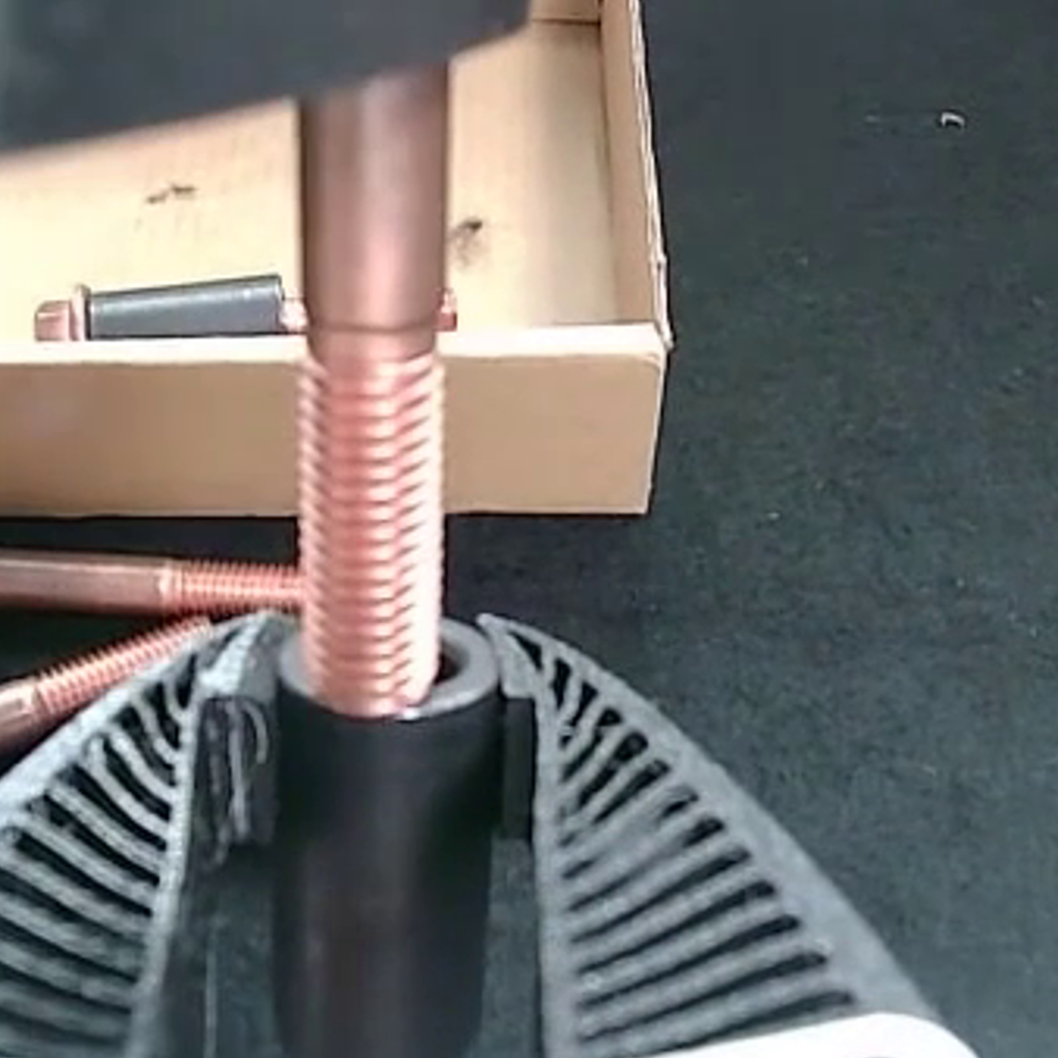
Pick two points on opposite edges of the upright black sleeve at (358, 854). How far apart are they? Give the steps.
Real size ≈ 1.9 cm
Endpoints: (270, 852), (489, 858)
Apparent size = √((489 − 270)² + (858 − 852)²) = 219 px
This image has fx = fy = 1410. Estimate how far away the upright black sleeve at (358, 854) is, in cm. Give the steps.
Depth = focal length × real size ÷ apparent size = 1410 × 1.9 ÷ 219 = 12.2 cm
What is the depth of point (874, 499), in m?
0.25
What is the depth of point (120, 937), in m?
0.09
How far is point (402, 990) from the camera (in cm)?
12.3
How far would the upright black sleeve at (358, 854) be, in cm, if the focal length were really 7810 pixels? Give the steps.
Depth = focal length × real size ÷ apparent size = 7810 × 1.9 ÷ 219 = 67.8 cm
